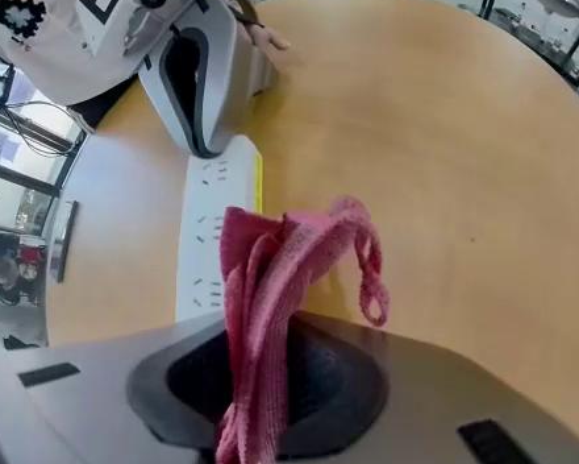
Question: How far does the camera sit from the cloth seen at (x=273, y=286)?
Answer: 8.9 cm

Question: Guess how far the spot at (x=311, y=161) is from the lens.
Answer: 15.6 cm

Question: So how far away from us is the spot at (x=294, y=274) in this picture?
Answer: 8.9 cm

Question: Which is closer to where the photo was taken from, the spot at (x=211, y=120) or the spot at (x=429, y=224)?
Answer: The spot at (x=211, y=120)

